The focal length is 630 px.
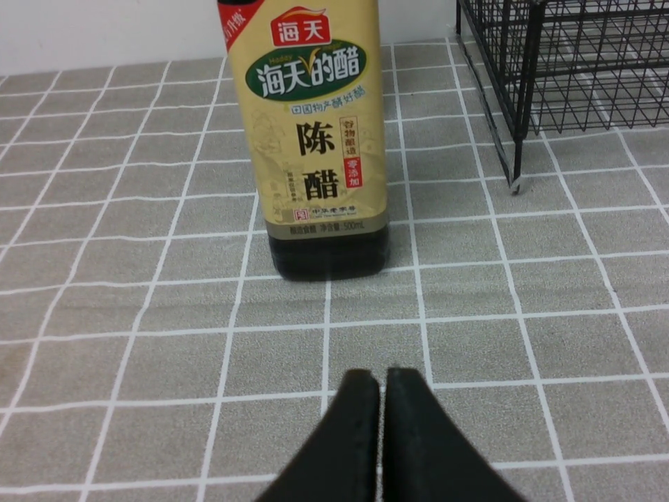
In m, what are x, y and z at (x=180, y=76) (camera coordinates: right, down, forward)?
(-0.130, -0.148, 0.546)

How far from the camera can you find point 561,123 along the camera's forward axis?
1.418 ft

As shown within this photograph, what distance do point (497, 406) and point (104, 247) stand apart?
241mm

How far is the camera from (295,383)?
0.940 feet

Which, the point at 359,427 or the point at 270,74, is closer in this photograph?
the point at 359,427

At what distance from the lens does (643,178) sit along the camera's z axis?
1.236 ft

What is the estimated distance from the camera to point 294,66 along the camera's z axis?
25.8 cm

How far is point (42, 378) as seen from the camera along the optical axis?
0.305 m

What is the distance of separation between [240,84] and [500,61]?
20.6cm

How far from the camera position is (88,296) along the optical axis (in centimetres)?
34.5

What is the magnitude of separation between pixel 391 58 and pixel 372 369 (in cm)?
33.5

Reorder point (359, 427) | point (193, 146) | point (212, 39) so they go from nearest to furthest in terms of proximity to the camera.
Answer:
point (359, 427) < point (193, 146) < point (212, 39)

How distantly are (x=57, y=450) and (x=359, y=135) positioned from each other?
187mm

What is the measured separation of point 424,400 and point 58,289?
0.301 m

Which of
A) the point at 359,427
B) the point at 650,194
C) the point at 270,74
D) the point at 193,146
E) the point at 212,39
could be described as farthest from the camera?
the point at 212,39

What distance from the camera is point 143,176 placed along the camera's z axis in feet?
1.416

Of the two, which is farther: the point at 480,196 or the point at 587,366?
the point at 480,196

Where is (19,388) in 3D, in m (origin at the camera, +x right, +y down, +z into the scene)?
(-0.146, 0.064, 0.302)

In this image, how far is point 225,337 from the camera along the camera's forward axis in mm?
312

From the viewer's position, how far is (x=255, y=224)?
38.0 cm

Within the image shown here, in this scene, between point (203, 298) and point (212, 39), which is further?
point (212, 39)

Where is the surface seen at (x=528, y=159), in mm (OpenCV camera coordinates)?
(126, -60, 405)

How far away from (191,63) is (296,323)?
1.113 feet
